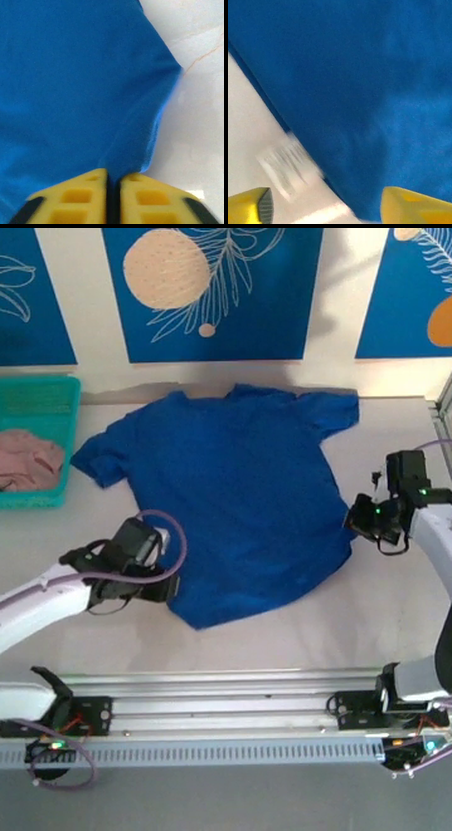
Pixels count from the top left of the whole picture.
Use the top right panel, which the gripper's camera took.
1. Need depth of the white sewn-in label seen at (289, 164) from the camera. Report lengths in cm. Roughly is fine. Write numbers in words.
fifteen centimetres
